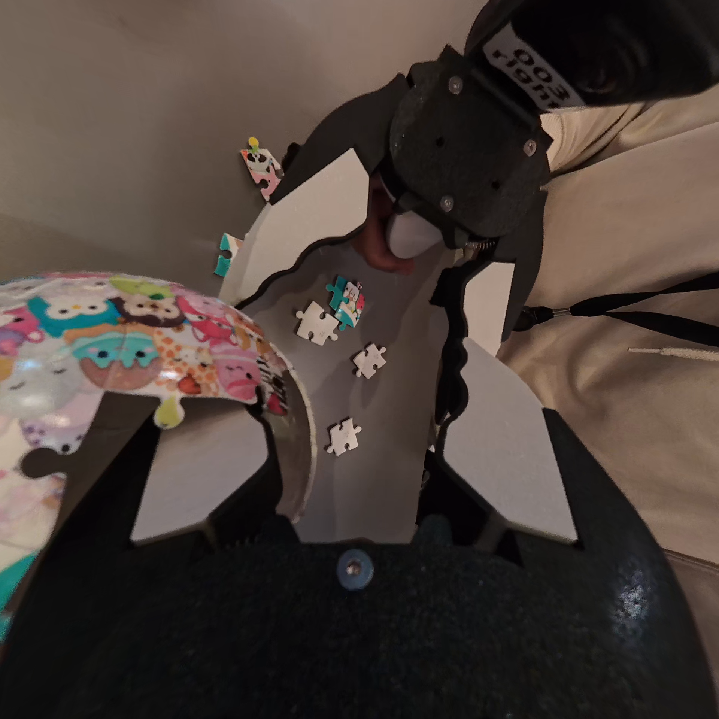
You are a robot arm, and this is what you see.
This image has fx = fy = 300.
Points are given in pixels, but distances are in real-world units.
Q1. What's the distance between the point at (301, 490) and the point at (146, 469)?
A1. 2.3 inches.

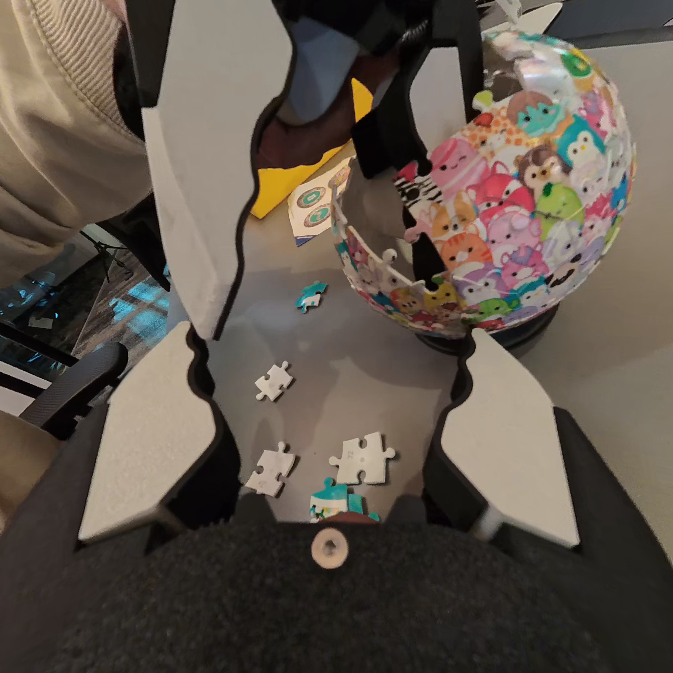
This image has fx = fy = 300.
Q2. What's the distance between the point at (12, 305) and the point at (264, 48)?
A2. 174.5 inches.

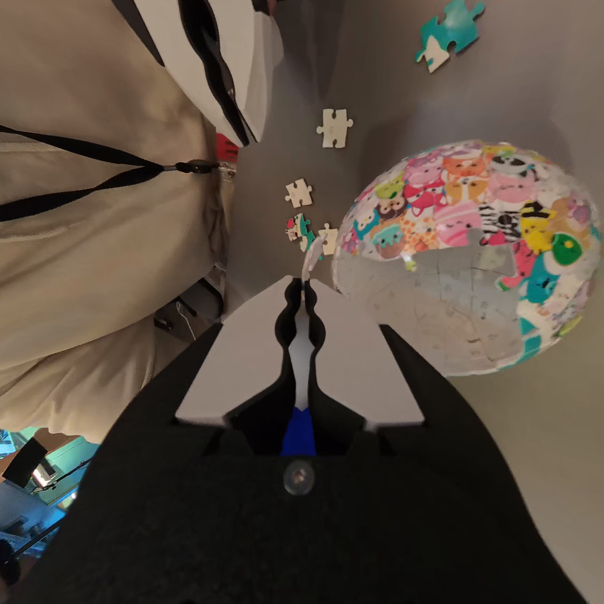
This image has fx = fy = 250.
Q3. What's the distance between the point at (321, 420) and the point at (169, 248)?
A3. 13.9 inches.

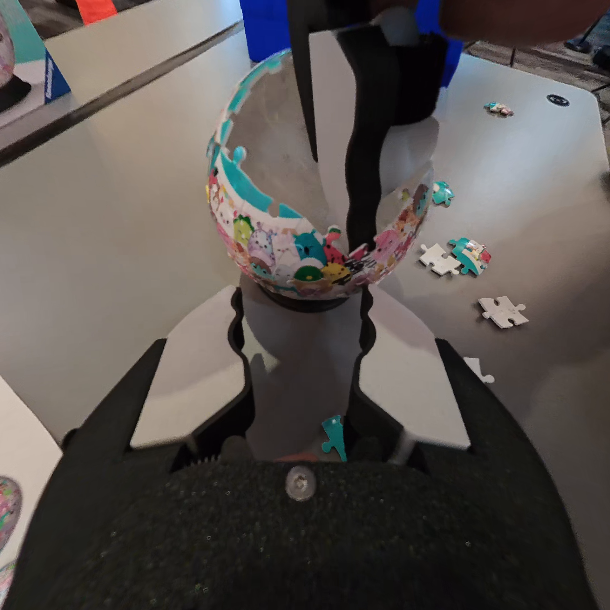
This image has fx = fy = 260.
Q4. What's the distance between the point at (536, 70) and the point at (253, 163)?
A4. 133.9 inches.

